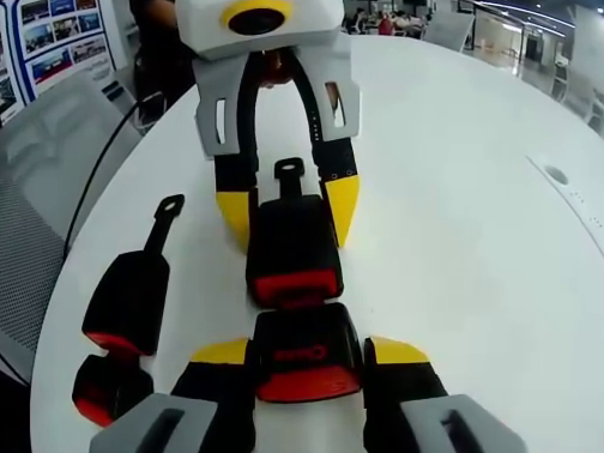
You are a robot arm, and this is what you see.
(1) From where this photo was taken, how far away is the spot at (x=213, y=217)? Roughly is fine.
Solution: 21 cm
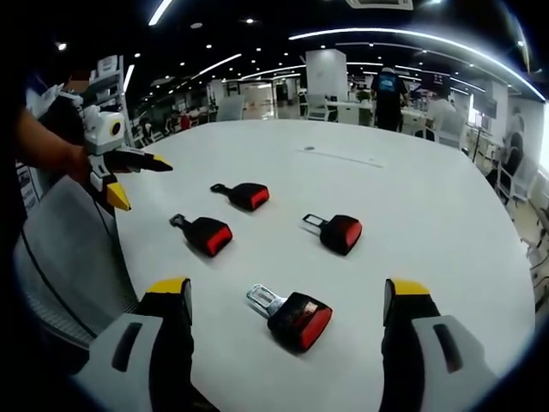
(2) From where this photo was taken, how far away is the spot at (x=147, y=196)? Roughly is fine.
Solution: 45 cm
